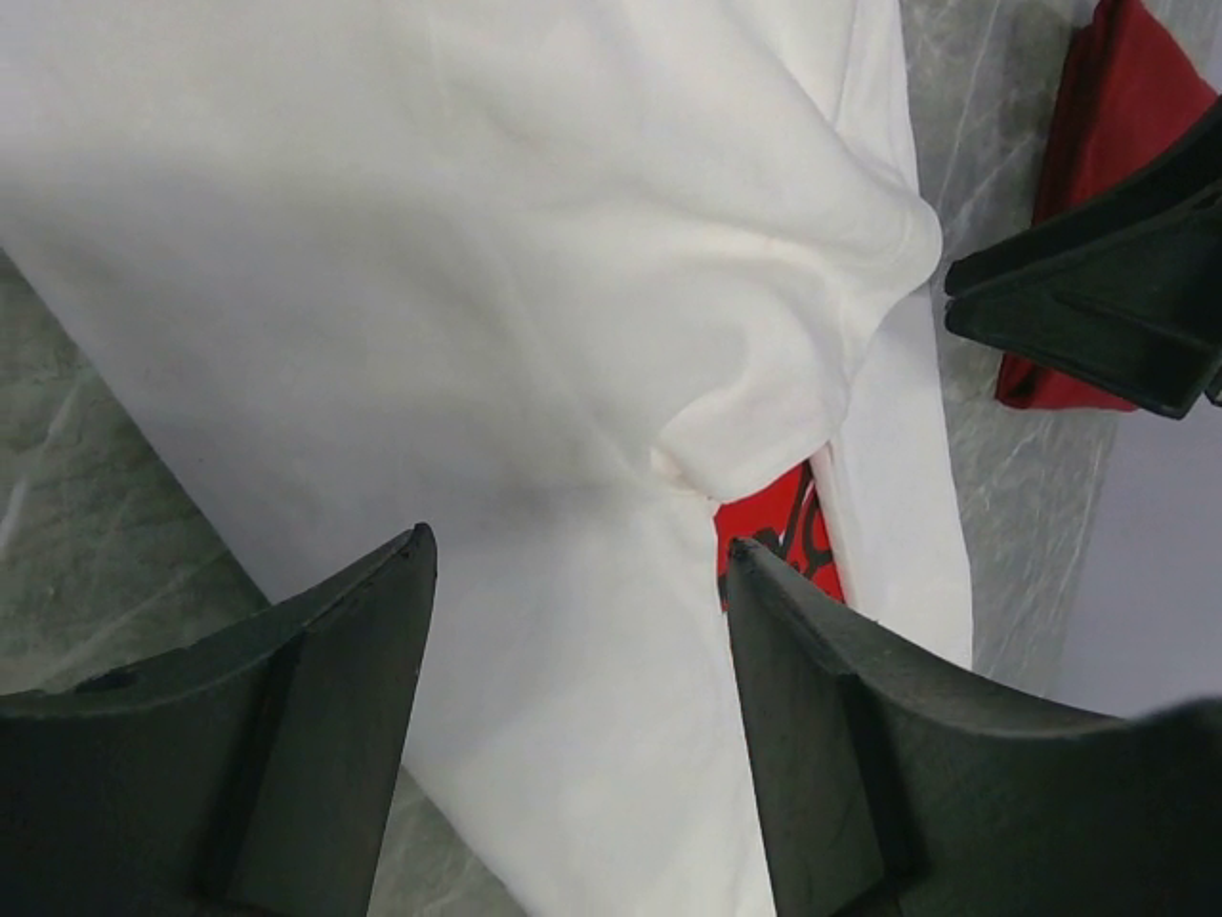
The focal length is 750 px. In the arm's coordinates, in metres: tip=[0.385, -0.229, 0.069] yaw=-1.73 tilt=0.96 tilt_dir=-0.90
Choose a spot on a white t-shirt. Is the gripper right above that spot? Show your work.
White t-shirt: at (527, 276)
Spot straight below the gripper: (438, 498)
Offset right in the picture ≈ 0.027 m
Offset up in the picture ≈ 0.055 m
Picture right, in the arm's axes = (cos(yaw), sin(yaw)) = (cos(-1.73), sin(-1.73)) = (-0.159, -0.987)
Picture up, in the arm's axes = (-sin(yaw), cos(yaw)) = (0.987, -0.159)
Move = offset right · picture right + offset up · picture up = 0.027 · (-0.159, -0.987) + 0.055 · (0.987, -0.159) = (0.050, -0.035) m
Target = tip + move = (0.385, -0.229) + (0.050, -0.035) = (0.435, -0.264) m
Length of the move = √(0.050² + (-0.035)²) = 0.061 m
Lined up (within 0.02 m)? 0.061 ≥ 0.02, so no
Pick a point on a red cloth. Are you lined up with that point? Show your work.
Red cloth: at (1135, 94)
Spot straight below the gripper: (438, 498)
Offset right in the picture ≈ 0.385 m
Offset up in the picture ≈ 0.152 m
Picture right, in the arm's axes = (cos(yaw), sin(yaw)) = (cos(-1.73), sin(-1.73)) = (-0.159, -0.987)
Picture up, in the arm's axes = (-sin(yaw), cos(yaw)) = (0.987, -0.159)
Move = offset right · picture right + offset up · picture up = 0.385 · (-0.159, -0.987) + 0.152 · (0.987, -0.159) = (0.089, -0.404) m
Target = tip + move = (0.385, -0.229) + (0.089, -0.404) = (0.474, -0.633) m
Length of the move = √(0.089² + (-0.404)²) = 0.414 m
Lined up (within 0.02 m)? 0.414 ≥ 0.02, so no
